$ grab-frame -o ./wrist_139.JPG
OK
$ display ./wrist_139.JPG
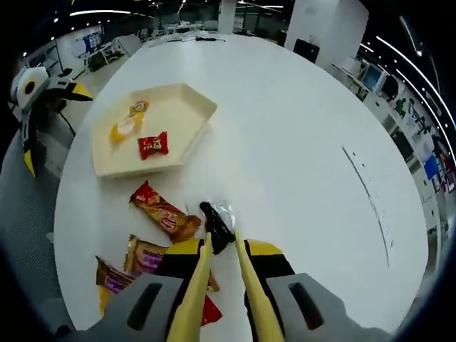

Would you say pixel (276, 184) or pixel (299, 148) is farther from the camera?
pixel (299, 148)
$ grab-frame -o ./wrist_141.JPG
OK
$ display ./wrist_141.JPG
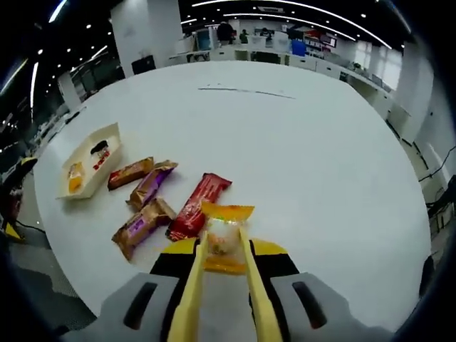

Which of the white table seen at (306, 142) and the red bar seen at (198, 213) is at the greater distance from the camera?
white table
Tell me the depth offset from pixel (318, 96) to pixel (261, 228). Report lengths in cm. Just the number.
-22.7
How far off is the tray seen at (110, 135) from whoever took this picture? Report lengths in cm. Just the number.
27.5
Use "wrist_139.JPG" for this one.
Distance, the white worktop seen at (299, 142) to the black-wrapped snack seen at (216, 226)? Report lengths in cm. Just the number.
19.7
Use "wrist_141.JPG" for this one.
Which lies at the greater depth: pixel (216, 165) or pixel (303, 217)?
pixel (216, 165)
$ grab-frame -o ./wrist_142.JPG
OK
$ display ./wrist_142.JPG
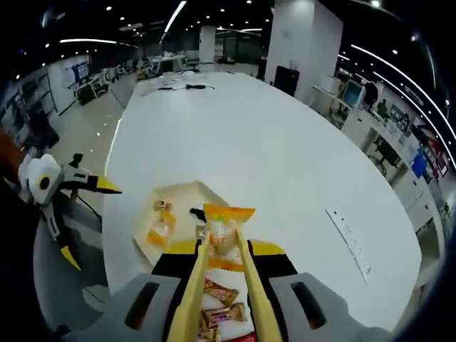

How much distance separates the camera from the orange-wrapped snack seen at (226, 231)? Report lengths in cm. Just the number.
12.4
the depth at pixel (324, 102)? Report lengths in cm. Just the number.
219.2
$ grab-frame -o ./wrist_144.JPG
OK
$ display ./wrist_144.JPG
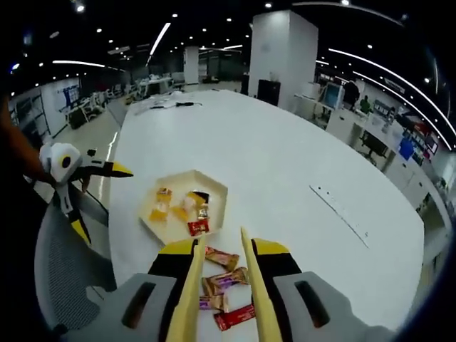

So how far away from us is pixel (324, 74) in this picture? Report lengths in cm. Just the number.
355.6
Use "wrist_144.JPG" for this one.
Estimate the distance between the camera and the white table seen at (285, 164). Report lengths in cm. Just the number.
51.1
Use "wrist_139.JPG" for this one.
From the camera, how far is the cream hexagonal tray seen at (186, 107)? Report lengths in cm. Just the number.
24.7
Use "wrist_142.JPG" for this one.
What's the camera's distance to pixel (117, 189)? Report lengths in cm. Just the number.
21.0
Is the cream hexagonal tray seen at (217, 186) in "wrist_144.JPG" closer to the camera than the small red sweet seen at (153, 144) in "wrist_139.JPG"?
No
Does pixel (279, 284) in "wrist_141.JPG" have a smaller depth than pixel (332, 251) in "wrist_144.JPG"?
Yes
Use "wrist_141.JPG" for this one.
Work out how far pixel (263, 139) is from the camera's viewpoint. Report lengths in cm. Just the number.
24.0
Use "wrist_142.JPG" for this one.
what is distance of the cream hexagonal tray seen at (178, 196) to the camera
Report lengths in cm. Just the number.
33.9
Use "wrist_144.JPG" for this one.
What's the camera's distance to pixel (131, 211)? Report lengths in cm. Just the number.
32.9
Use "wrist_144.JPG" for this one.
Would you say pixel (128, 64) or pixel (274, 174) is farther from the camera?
pixel (128, 64)
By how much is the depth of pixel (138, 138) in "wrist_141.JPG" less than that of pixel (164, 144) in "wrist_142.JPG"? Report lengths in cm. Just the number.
20.9
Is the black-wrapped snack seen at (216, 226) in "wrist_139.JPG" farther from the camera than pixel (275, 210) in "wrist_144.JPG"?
No
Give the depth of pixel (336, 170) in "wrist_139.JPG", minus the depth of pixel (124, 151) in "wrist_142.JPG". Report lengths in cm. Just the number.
-23.2
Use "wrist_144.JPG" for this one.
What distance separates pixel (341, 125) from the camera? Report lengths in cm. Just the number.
159.2
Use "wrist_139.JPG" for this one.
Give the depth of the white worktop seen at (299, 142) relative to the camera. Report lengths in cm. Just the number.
23.5
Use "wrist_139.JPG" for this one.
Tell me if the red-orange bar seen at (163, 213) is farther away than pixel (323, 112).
No
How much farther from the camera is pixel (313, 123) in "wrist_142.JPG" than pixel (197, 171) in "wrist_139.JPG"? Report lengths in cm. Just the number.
52.7
